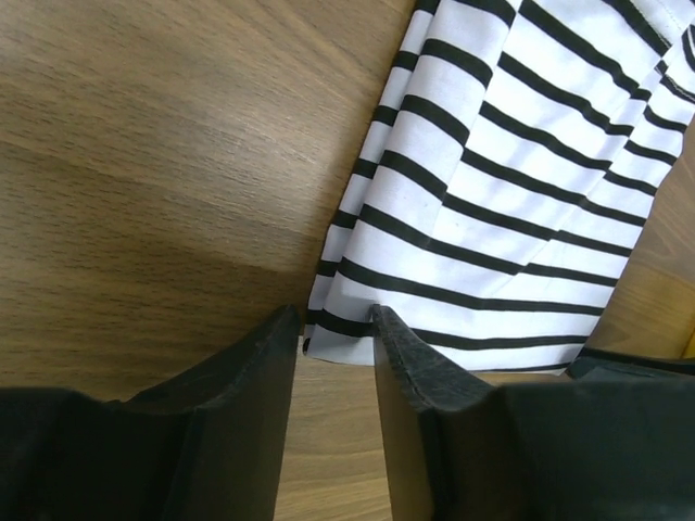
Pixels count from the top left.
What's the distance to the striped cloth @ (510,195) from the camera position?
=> 18 cm
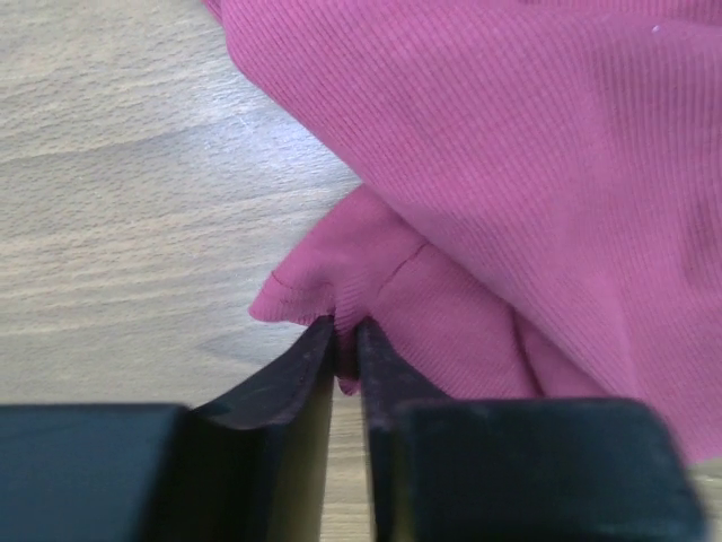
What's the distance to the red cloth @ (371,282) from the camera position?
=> 14 cm
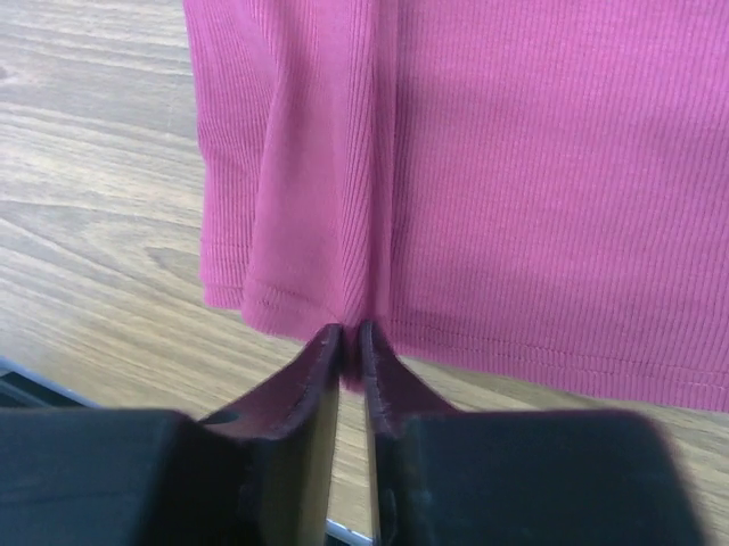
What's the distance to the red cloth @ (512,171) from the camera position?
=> 14 cm
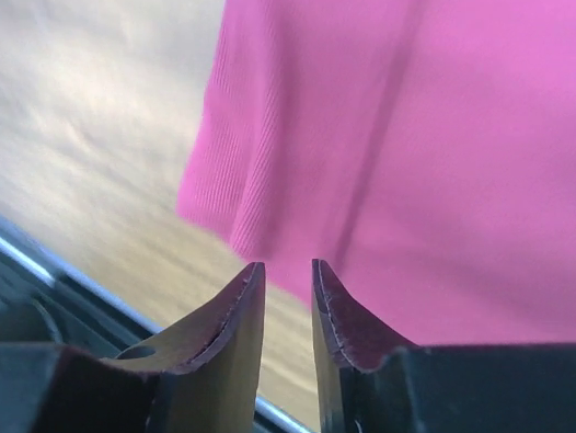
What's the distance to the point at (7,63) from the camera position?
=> 31 cm
